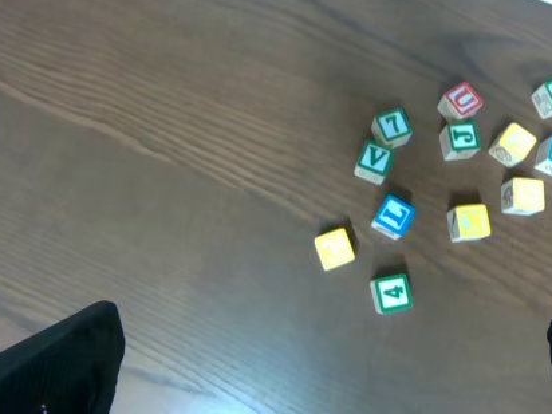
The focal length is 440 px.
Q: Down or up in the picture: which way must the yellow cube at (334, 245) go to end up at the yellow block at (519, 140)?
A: Up
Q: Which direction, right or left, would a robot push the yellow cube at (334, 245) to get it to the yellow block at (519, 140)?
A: Right
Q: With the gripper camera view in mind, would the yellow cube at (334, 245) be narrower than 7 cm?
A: Yes
